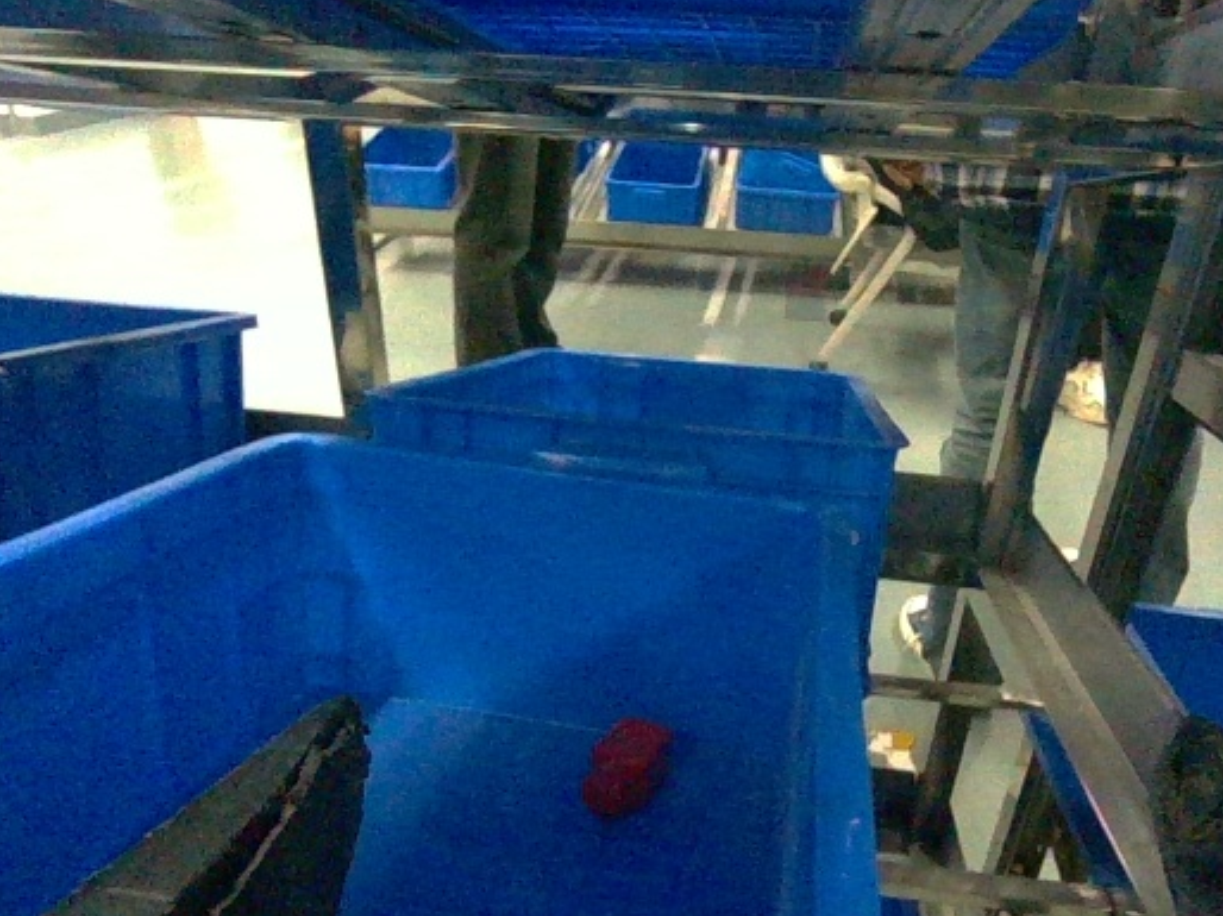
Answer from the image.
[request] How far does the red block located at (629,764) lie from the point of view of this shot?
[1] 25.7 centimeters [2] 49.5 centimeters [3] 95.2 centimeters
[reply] 2
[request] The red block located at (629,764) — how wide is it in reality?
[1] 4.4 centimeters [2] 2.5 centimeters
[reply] 1
